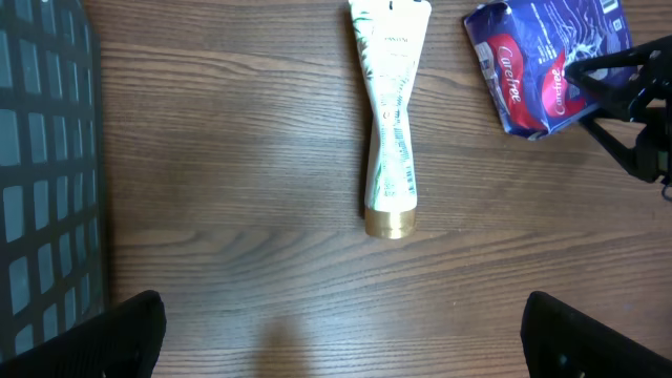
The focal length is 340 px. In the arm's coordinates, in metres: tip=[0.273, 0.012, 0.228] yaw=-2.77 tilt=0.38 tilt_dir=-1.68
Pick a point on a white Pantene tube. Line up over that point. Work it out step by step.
White Pantene tube: pixel (389, 21)
Spot straight below the gripper: (291, 195)
Offset right in the picture: about 0.078 m
Offset up in the picture: about 0.151 m
Picture right, in the arm's axes = (cos(yaw), sin(yaw)) = (cos(-2.77), sin(-2.77)) = (-0.932, -0.363)
Picture up, in the arm's axes = (-sin(yaw), cos(yaw)) = (0.363, -0.932)
Move = offset right * picture right + offset up * picture up = 0.078 * (-0.932, -0.363) + 0.151 * (0.363, -0.932) = (-0.018, -0.169) m
Goal = tip + move = (0.273, 0.012) + (-0.018, -0.169) = (0.255, -0.157) m
Distance to move = sqrt((-0.018)^2 + (-0.169)^2) = 0.170 m
Already lined up (within 0.02 m)? 0.170 >= 0.02, so no
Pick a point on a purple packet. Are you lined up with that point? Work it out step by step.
Purple packet: pixel (530, 36)
Spot straight below the gripper: (291, 195)
Offset right in the picture: about 0.196 m
Offset up in the picture: about 0.140 m
Picture right, in the arm's axes = (cos(yaw), sin(yaw)) = (cos(-2.77), sin(-2.77)) = (-0.932, -0.363)
Picture up, in the arm's axes = (-sin(yaw), cos(yaw)) = (0.363, -0.932)
Move = offset right * picture right + offset up * picture up = 0.196 * (-0.932, -0.363) + 0.140 * (0.363, -0.932) = (-0.132, -0.202) m
Goal = tip + move = (0.273, 0.012) + (-0.132, -0.202) = (0.141, -0.190) m
Distance to move = sqrt((-0.132)^2 + (-0.202)^2) = 0.241 m
Lined up (within 0.02 m)? 0.241 >= 0.02, so no
